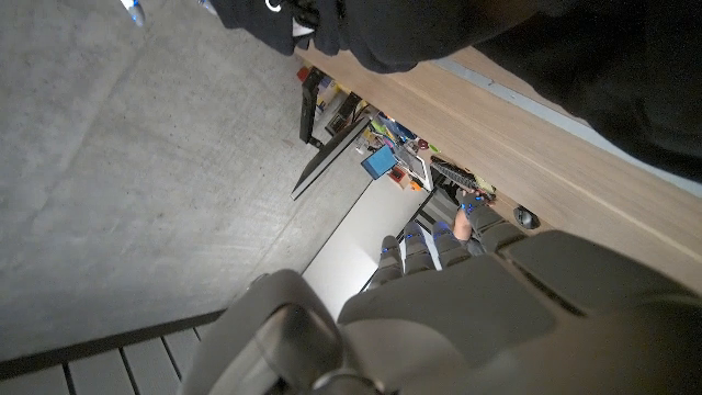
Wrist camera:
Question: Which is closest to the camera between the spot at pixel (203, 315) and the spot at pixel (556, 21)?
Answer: The spot at pixel (556, 21).

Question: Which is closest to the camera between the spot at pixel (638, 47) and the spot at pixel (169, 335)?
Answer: The spot at pixel (638, 47).

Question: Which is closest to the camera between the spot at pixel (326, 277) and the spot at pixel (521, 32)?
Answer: The spot at pixel (521, 32).

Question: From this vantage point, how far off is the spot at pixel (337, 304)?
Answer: 2.40 metres.

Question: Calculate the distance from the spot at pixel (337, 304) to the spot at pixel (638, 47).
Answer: 2.48 metres.

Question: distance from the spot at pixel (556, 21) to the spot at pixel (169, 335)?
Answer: 2.01 metres.

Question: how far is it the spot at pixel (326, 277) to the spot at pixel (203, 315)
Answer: 1.10 metres.

